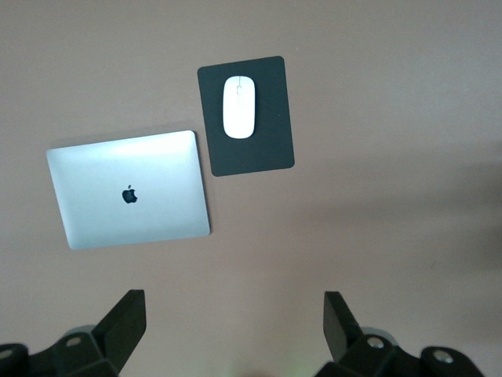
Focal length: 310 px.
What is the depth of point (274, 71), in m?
0.56
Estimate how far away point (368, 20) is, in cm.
54.3
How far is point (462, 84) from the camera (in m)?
0.56
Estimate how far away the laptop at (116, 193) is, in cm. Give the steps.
Real span: about 30.2 cm
Edge pixels: (58, 202), (201, 182)
Span in pixels = sqrt((201 - 58)^2 + (202 - 182)^2) = 144 px
Distance from the camera = focal length * real span / span in pixels = 310 * 30.2 / 144 = 65.0 cm
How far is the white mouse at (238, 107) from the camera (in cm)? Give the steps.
Real span: about 11.2 cm
Edge pixels: (238, 76), (238, 138)
Span in pixels = 138 - 76 = 62 px
Distance from the camera = focal length * real span / span in pixels = 310 * 11.2 / 62 = 56.0 cm
